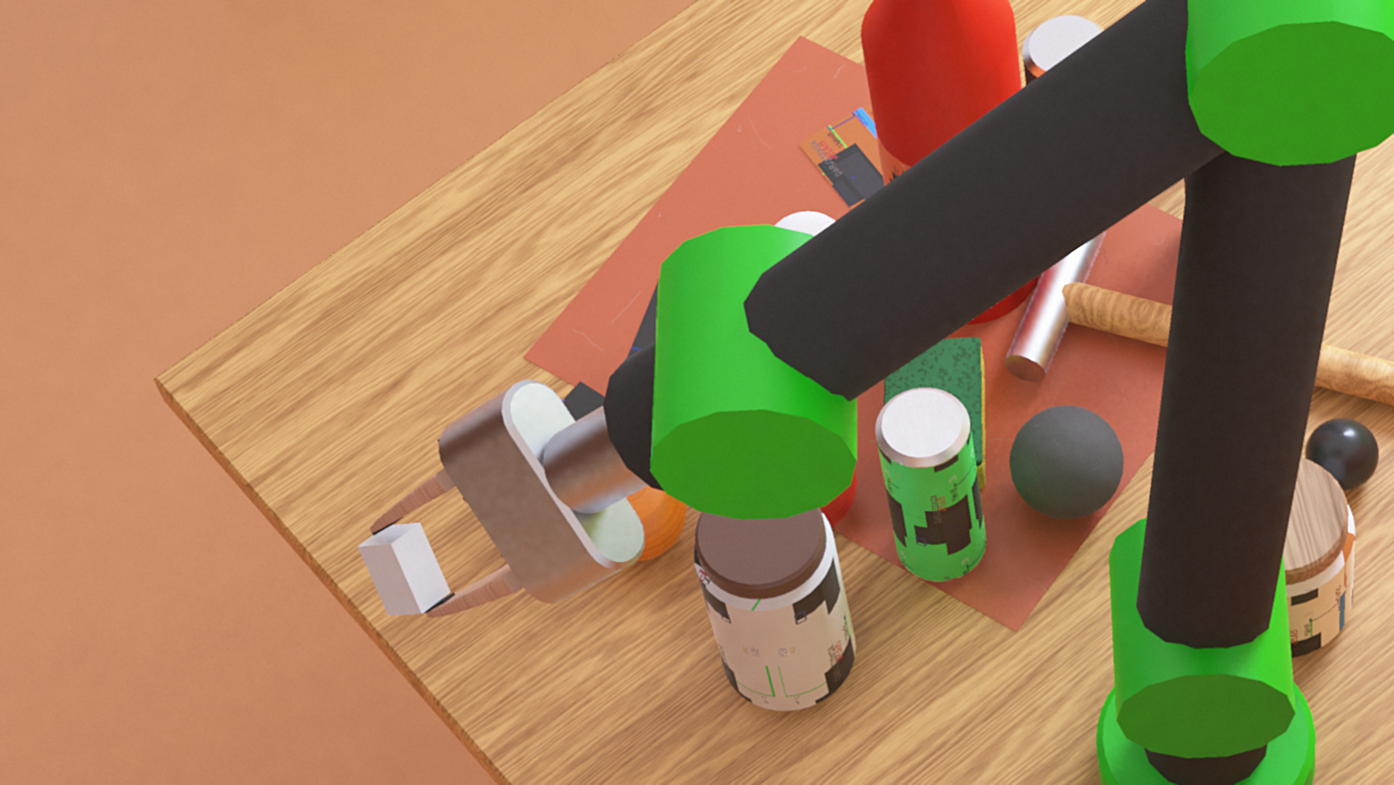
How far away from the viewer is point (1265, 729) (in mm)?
1821

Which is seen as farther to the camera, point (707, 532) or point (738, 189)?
point (738, 189)

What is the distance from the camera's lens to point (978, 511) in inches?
79.22

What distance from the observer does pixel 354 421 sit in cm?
217.4

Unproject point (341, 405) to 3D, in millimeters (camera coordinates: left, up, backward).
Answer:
(223, -8, -2182)

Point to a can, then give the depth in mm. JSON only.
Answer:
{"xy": [931, 483], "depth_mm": 1955}

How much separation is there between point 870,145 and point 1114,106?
2.673ft

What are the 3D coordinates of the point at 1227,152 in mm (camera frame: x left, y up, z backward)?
(-221, 100, -1454)

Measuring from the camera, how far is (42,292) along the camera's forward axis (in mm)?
3301

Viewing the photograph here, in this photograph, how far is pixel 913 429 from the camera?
6.399ft

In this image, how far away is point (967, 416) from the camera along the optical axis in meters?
1.95

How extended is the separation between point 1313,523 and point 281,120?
65.55 inches

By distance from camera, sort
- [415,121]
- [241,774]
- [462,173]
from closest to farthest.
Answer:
[462,173], [241,774], [415,121]

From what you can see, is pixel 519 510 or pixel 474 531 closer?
pixel 519 510

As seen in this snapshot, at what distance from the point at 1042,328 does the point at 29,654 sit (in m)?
1.28

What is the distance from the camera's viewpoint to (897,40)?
195.1 cm

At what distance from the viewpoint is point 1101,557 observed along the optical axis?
204.4cm

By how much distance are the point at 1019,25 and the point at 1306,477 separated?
0.46 metres
